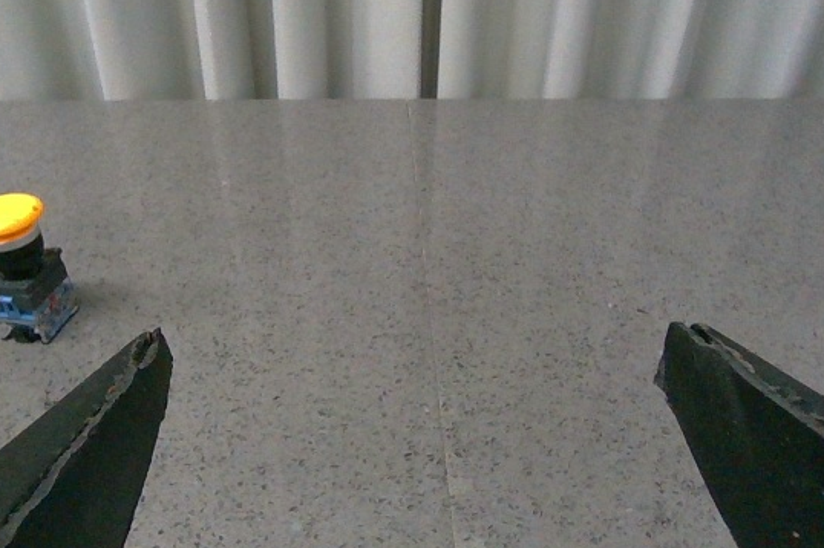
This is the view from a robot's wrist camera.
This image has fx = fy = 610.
Along the tool's pointing axis, how far past the tip is the yellow-capped push-button?
[A] 11 centimeters
[B] 31 centimeters
[C] 6 centimeters
[D] 18 centimeters
D
Relative to my fingertips, how far to the side is the yellow-capped push-button?
[A] 18 centimeters to the left
[B] 18 centimeters to the right
A
